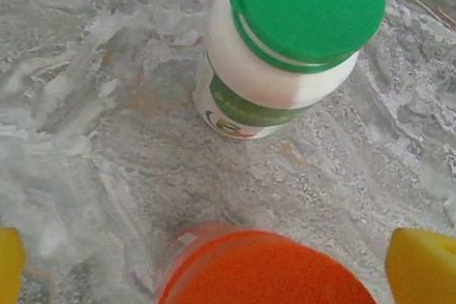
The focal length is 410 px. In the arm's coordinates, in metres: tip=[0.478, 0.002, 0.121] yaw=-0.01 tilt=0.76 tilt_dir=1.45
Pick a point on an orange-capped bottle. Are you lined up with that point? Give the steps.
Orange-capped bottle: at (271, 300)
Going straight down, the gripper lands at: (204, 251)
Error right in the image ≈ 0.013 m
Error up in the image ≈ -0.010 m
Image right, in the arm's axes = (cos(yaw), sin(yaw)) = (cos(-0.01), sin(-0.01)) = (1.000, -0.010)
Image up, in the arm's axes = (-sin(yaw), cos(yaw)) = (0.010, 1.000)
Move = error right × image right + error up × image up = 0.013 × (1.000, -0.010) + (-0.010) × (0.010, 1.000) = (0.013, -0.010) m
New position = tip + move = (0.478, 0.002) + (0.013, -0.010) = (0.491, -0.008) m
Length of the move = √(0.013² + (-0.010)²) = 0.016 m
Lined up (within 0.02 m)? 0.016 < 0.02, so yes
